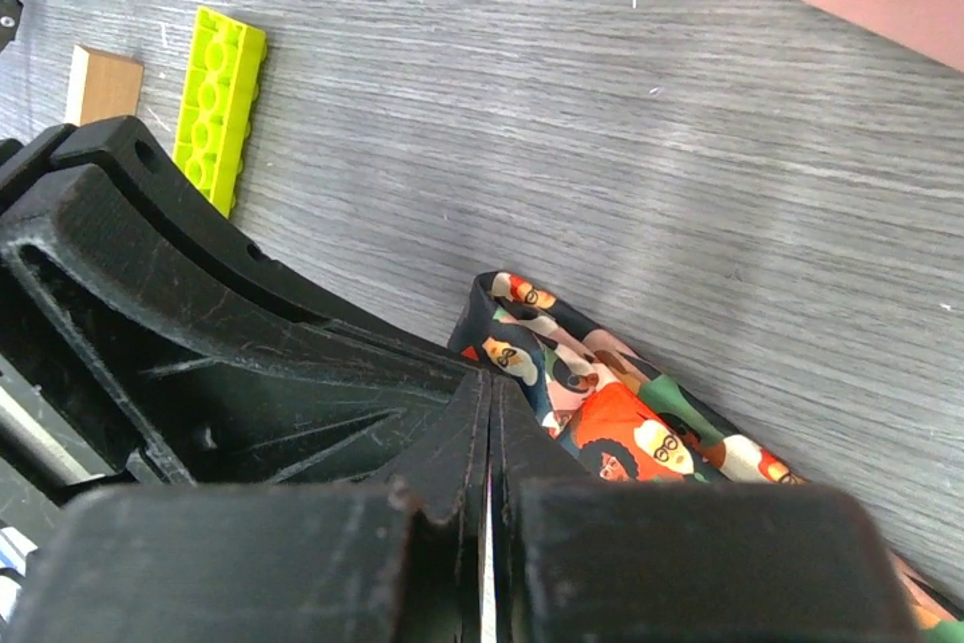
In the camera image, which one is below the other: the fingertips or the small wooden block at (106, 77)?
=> the fingertips
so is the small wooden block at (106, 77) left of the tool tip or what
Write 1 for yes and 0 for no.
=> 1
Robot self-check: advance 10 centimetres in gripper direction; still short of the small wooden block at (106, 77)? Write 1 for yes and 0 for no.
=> 1
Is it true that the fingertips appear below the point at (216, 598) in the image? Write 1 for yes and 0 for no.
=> 0
